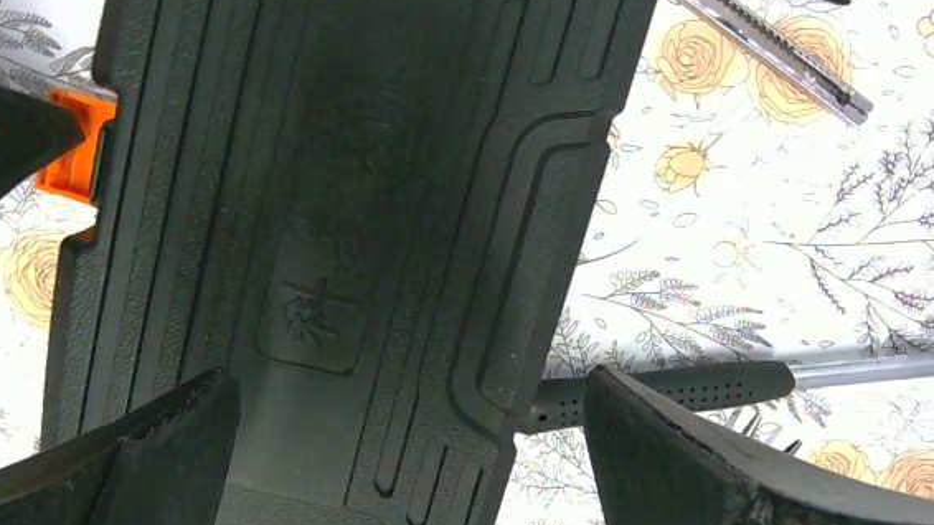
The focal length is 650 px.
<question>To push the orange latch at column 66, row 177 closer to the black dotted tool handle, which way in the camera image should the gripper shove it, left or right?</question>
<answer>Right.</answer>
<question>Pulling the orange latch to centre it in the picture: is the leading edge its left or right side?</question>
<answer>Right.</answer>
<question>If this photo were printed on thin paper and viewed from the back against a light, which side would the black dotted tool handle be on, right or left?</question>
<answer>Left.</answer>
